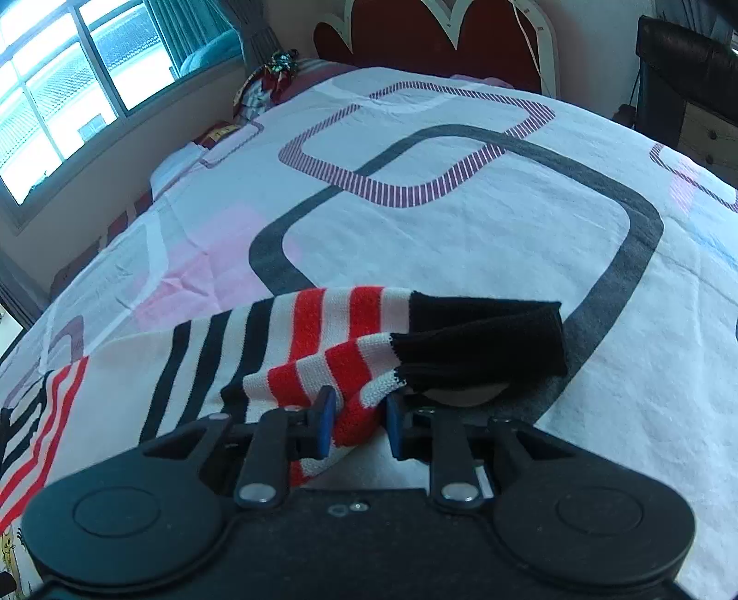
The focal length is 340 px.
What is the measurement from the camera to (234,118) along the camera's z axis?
1407mm

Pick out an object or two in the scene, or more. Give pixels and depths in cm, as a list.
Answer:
- striped sleeve (322, 364): 16.5 cm
- red scalloped headboard (438, 36): 96.4 cm

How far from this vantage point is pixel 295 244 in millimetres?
261

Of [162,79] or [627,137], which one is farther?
[162,79]

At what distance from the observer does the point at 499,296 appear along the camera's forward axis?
0.176m

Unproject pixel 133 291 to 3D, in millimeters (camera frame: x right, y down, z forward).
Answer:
(-242, -25, 310)

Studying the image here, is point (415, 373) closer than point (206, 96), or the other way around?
point (415, 373)

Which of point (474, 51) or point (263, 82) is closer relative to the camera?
point (474, 51)

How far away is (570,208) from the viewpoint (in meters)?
0.197

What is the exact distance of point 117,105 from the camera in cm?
122.5

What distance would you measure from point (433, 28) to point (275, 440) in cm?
145.4

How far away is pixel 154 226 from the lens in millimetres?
398

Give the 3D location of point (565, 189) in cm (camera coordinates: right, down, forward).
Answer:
(15.3, -9.3, 21.0)

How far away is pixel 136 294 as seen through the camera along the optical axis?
0.991 ft

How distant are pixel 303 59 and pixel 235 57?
0.522 metres

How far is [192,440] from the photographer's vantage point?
0.256ft

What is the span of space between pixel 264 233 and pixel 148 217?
0.292 m

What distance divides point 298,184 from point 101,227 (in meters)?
1.782
